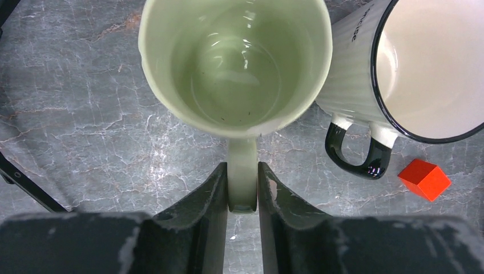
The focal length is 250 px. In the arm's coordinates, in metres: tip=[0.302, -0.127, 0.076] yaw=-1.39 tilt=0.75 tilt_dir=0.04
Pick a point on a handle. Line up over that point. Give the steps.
Handle: pixel (242, 146)
Where the gripper would land: (242, 168)
Gap right in the image ≈ -0.003 m
Gap up in the image ≈ 0.018 m
Image right, in the arm's axes = (cos(yaw), sin(yaw)) = (cos(-1.39), sin(-1.39)) = (0.180, -0.984)
Image up, in the arm's axes = (-sin(yaw), cos(yaw)) = (0.984, 0.180)
Move = gap right × image right + gap up × image up = -0.003 × (0.180, -0.984) + 0.018 × (0.984, 0.180) = (0.017, 0.006) m
Target = tip + move = (0.302, -0.127) + (0.017, 0.006) = (0.319, -0.121) m
Distance to move = √(0.017² + 0.006²) = 0.018 m
Lined up to begin with (within 0.02 m)? 0.018 < 0.02, so yes
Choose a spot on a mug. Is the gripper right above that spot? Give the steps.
Mug: pixel (404, 85)
Where the gripper would land: (242, 168)
Gap right in the image ≈ 0.138 m
Gap up in the image ≈ 0.053 m
Image right, in the arm's axes = (cos(yaw), sin(yaw)) = (cos(-1.39), sin(-1.39)) = (0.180, -0.984)
Image up, in the arm's axes = (-sin(yaw), cos(yaw)) = (0.984, 0.180)
Move = gap right × image right + gap up × image up = 0.138 × (0.180, -0.984) + 0.053 × (0.984, 0.180) = (0.077, -0.126) m
Target = tip + move = (0.302, -0.127) + (0.077, -0.126) = (0.379, -0.253) m
Distance to move = √(0.077² + (-0.126)²) = 0.148 m
Lined up (within 0.02 m)? 0.148 ≥ 0.02, so no
